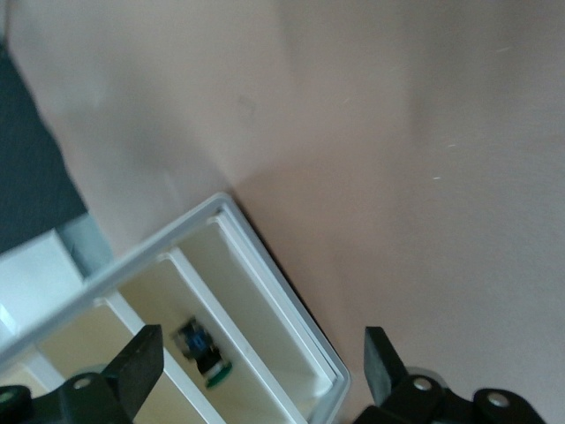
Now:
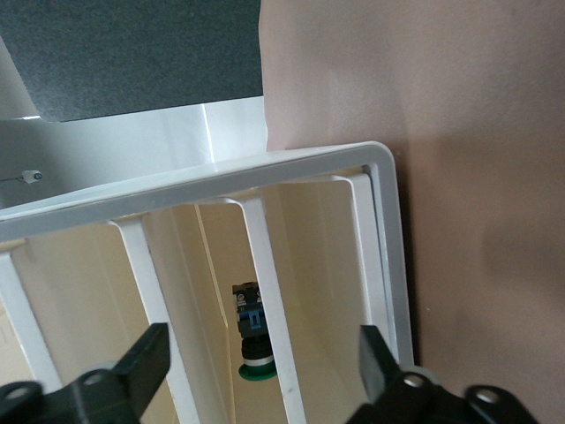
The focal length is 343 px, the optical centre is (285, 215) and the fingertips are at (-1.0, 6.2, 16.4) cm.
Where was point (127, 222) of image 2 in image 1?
[109, 294]
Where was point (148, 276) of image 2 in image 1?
[136, 321]
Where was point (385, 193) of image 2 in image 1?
[236, 216]
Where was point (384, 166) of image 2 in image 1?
[229, 203]
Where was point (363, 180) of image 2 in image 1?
[222, 215]
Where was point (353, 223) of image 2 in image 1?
[229, 242]
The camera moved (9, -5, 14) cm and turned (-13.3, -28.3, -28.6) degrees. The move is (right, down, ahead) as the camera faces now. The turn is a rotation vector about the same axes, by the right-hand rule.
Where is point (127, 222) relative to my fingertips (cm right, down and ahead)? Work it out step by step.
Match in image 1: (109, 294)
Lens distortion: small
With the camera's turn undone = (109, 294) rotated by (13.3, 28.3, 28.6) degrees = (291, 167)
Shift in x = 291 - 127 = 164 px
Pixels from centre = 291 - 285 = 6 px
Depth = (focal length * move right - pixels from centre * move ahead) / shift = (343 * 9 - 6 * 14) / 164 = (3087 - 84) / 164 = 3003 / 164 = 18.3 cm
Right of the camera = (x - centre x) * depth / focal length = (127 - 285) * 18.3 / 343 = -8.4 cm
Down from the camera = (y - centre y) * depth / focal length = (222 - 215) * 18.3 / 343 = 0.4 cm
Offset = (right, down, depth) - fingertips = (-8.4, 0.4, 18.3) - (-1.0, 6.2, 16.4) = (-7.4, -5.8, 1.9) cm
Between the fingers? no
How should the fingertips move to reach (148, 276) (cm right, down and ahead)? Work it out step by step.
Match in image 1: (136, 321)
Lens distortion: small
With the camera's turn undone = (136, 321) rotated by (13.3, 28.3, 28.6) degrees = (300, 200)
Shift in x = 300 - 148 = 152 px
Pixels from centre = 300 - 285 = 15 px
Depth = (focal length * move right - pixels from centre * move ahead) / shift = (343 * 9 - 15 * 14) / 152 = (3087 - 210) / 152 = 2877 / 152 = 18.9 cm
Right of the camera = (x - centre x) * depth / focal length = (148 - 285) * 18.9 / 343 = -7.5 cm
Down from the camera = (y - centre y) * depth / focal length = (276 - 215) * 18.9 / 343 = 3.4 cm
Offset = (right, down, depth) - fingertips = (-7.5, 3.4, 18.9) - (-1.0, 6.2, 16.4) = (-6.5, -2.8, 2.5) cm
Between the fingers? no
